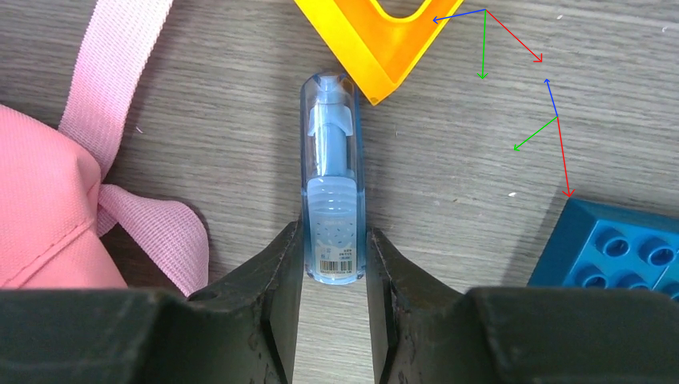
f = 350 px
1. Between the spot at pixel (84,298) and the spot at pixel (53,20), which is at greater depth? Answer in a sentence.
The spot at pixel (53,20) is further away.
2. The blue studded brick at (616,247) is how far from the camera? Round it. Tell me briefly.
0.12 metres from the camera.
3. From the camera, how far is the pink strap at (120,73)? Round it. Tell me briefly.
Roughly 0.13 metres from the viewpoint.
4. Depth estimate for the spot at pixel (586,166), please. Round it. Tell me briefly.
Approximately 0.13 metres.
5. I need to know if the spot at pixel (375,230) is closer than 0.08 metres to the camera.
No.
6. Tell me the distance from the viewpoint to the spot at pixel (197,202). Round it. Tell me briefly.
0.15 metres.
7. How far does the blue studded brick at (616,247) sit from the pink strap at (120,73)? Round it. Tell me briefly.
0.19 metres or so.
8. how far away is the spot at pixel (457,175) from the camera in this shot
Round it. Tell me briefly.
0.14 metres.
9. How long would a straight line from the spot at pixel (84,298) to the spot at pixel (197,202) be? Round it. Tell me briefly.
approx 0.12 metres
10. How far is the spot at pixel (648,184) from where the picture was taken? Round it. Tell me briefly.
Roughly 0.13 metres.
